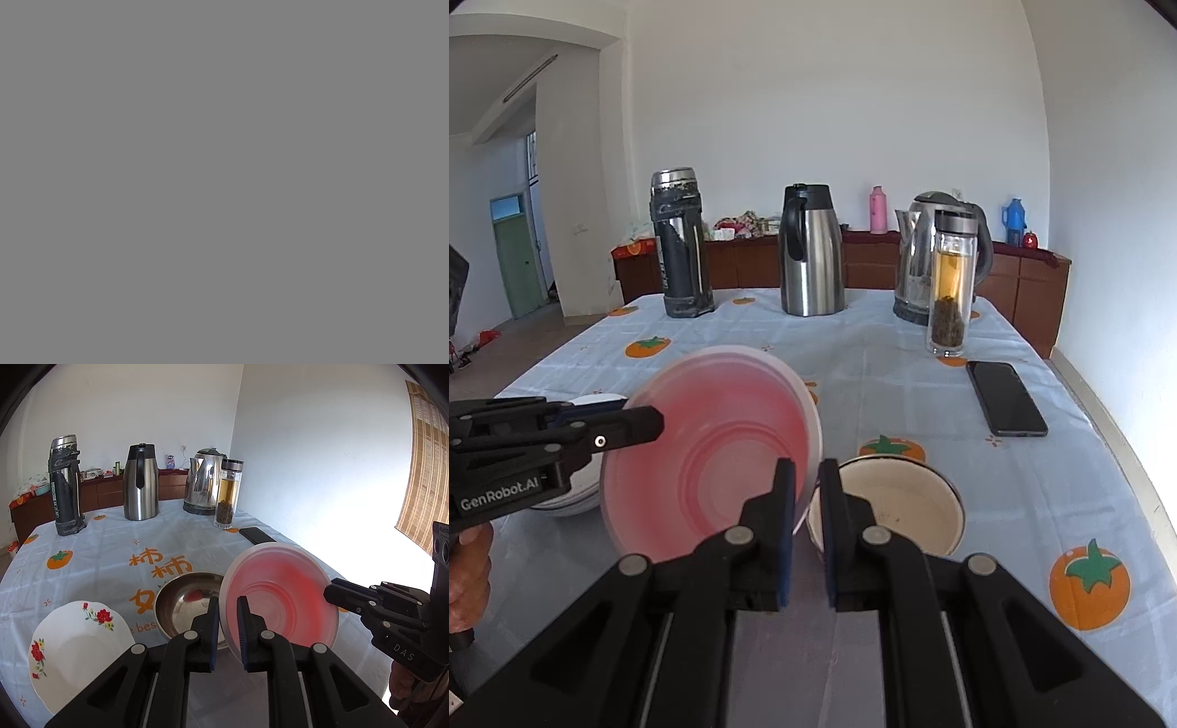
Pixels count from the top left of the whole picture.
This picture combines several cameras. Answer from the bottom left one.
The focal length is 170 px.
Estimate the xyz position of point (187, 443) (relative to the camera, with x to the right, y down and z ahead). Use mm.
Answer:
(-599, -1712, 2138)

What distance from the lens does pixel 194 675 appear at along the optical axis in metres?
0.175

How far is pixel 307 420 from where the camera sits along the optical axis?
4.012ft

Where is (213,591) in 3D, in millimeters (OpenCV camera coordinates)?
(-19, 51, 247)

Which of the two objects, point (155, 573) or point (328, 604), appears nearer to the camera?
point (328, 604)

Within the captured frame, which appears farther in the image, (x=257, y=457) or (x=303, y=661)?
(x=257, y=457)

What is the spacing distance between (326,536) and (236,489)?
134.7 cm

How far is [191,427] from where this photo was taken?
2.012m

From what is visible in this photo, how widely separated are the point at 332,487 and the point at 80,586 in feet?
5.818

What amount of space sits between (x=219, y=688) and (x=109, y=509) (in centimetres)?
74.3

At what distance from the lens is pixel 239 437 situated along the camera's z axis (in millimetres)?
2224

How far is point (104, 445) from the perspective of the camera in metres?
1.541

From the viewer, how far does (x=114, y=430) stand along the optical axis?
149.5 centimetres

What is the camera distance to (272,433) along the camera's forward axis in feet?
5.553

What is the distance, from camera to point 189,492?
0.614 m

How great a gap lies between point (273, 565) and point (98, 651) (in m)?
0.252
